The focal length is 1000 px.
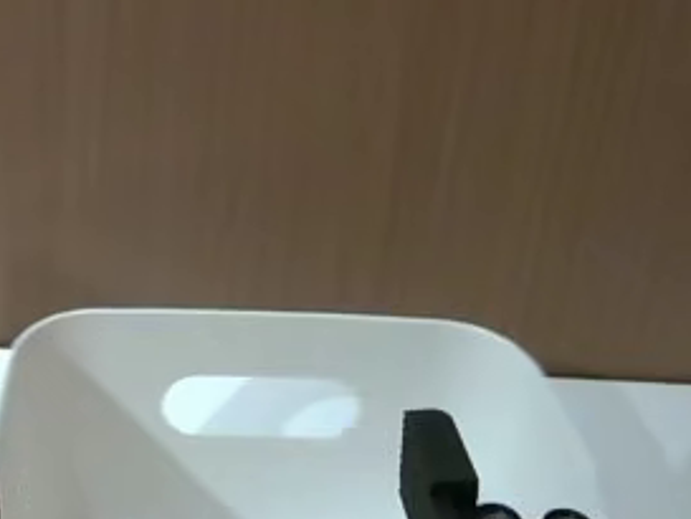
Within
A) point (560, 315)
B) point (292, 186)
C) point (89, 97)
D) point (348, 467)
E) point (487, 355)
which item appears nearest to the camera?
point (487, 355)

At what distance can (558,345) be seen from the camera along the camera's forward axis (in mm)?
570

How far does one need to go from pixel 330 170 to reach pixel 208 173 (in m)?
0.060

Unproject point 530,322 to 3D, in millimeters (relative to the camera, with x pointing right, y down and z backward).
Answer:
(96, 32, -560)

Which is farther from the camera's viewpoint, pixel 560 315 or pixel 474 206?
pixel 560 315

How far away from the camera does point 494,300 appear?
1.803 feet

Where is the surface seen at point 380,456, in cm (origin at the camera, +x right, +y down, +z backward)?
(1.3, 7.9, -42.3)

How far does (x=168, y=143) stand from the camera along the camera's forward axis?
0.479 metres

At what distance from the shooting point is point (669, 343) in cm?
57.6

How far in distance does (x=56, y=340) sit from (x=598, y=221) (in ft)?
0.943

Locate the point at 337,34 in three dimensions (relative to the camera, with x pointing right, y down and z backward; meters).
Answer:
(-0.004, -0.104, -0.459)

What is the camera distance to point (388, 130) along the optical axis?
48.8 cm

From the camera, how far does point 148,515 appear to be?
1.395ft

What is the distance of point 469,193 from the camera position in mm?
513

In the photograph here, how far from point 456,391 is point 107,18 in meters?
0.222

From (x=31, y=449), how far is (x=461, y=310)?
0.260m

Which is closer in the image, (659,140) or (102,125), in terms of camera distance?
(102,125)

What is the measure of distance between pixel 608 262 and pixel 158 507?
26.4cm

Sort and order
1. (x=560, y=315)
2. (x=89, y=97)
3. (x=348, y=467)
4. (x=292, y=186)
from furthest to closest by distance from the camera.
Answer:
(x=560, y=315) > (x=292, y=186) > (x=89, y=97) > (x=348, y=467)

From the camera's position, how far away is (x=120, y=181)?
1.600 ft

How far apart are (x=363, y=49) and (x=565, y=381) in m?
0.228

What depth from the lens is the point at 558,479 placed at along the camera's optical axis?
14.19 inches

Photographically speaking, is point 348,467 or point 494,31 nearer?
point 348,467
